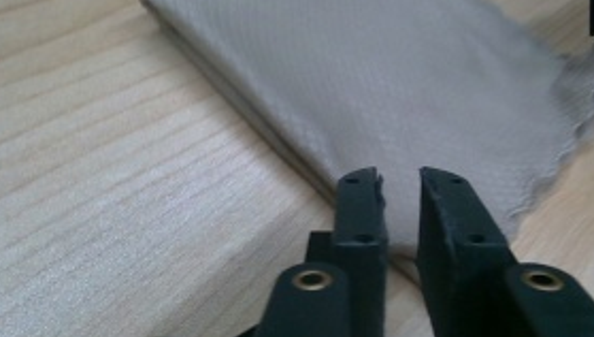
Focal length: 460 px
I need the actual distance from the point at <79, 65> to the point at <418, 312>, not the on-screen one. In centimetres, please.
Best guess: 11.6 cm.
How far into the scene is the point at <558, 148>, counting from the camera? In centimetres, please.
Approximately 15.8 cm.
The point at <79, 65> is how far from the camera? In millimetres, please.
The camera is 139 mm from the point at <79, 65>.
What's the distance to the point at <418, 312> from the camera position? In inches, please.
I'd say 4.6 in.
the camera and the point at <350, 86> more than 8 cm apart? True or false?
True
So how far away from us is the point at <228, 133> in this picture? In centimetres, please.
It's 13.6 cm away.
